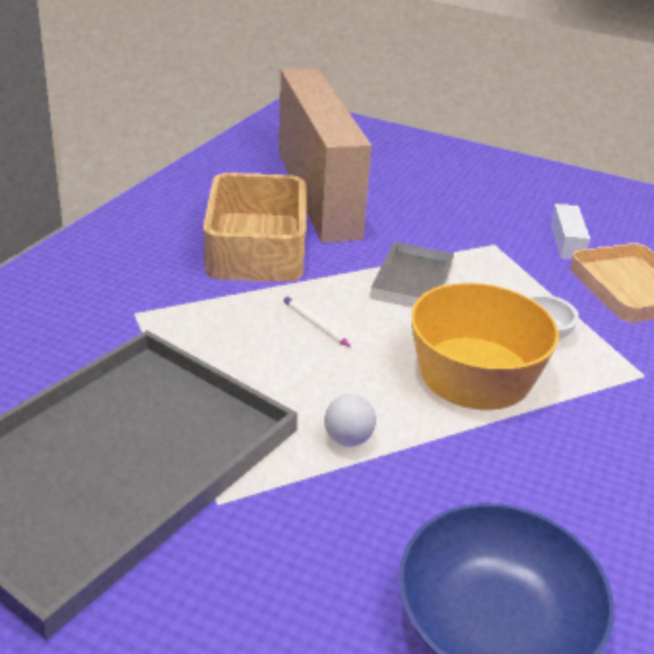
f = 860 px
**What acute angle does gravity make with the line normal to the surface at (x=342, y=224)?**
90 degrees

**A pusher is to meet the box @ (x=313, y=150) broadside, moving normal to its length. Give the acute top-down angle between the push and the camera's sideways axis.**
16 degrees

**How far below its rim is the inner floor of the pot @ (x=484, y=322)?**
5.1 cm

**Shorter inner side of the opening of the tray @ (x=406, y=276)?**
5.5 cm

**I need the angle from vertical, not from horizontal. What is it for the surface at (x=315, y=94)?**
90 degrees

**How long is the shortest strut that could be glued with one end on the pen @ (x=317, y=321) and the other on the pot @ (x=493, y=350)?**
5.6 cm

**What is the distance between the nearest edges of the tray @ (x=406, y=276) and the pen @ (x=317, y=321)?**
6.5 cm

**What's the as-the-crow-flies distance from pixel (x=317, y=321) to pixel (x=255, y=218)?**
21.1 cm

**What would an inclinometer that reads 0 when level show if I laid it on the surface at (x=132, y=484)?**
0 degrees

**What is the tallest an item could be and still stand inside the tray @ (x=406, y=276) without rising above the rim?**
0.8 cm

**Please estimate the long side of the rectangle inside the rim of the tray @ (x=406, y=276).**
8.5 cm

